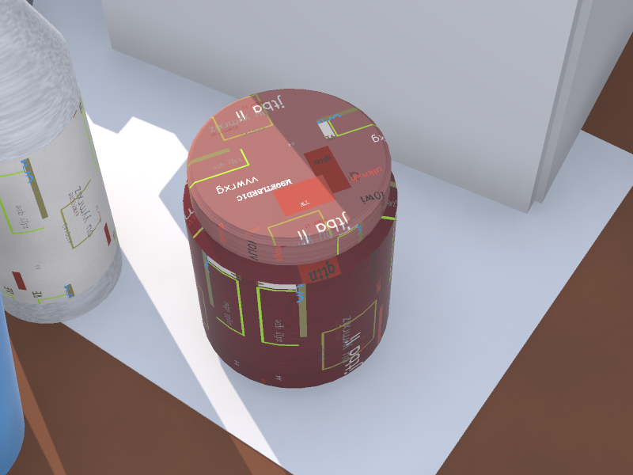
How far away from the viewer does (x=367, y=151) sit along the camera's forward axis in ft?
1.252

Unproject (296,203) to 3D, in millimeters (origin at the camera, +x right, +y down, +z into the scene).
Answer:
(-7, -11, 369)

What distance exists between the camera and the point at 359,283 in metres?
0.389

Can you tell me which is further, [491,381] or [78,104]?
[491,381]

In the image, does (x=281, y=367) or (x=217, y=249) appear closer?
(x=217, y=249)

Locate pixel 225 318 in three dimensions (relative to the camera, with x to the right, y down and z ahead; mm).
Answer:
(-34, 30, 407)

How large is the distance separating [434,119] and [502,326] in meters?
0.092

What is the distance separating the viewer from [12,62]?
1.168 ft

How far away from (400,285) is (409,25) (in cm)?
10.8

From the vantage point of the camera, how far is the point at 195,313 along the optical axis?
459 mm

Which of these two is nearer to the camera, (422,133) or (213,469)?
(213,469)

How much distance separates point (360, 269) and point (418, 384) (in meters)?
0.078

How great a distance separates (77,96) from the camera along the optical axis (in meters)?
0.390

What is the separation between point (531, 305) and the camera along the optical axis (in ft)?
1.511

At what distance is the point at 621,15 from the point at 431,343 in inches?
6.72

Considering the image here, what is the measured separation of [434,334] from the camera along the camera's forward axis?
0.453 metres

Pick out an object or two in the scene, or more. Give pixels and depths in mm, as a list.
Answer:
- jar [291,235]: 361 mm

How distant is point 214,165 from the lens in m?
0.379
